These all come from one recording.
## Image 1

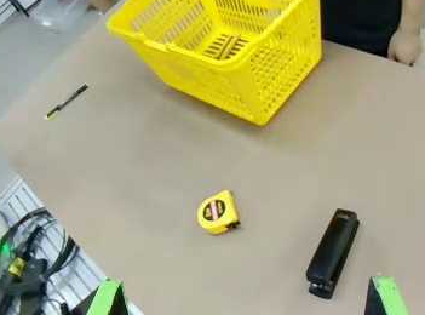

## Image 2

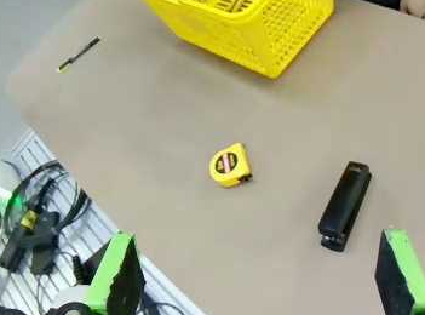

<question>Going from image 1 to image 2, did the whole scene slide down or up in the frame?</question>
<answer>up</answer>
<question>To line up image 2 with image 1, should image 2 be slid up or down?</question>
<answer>down</answer>
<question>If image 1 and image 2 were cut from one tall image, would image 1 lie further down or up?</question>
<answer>up</answer>
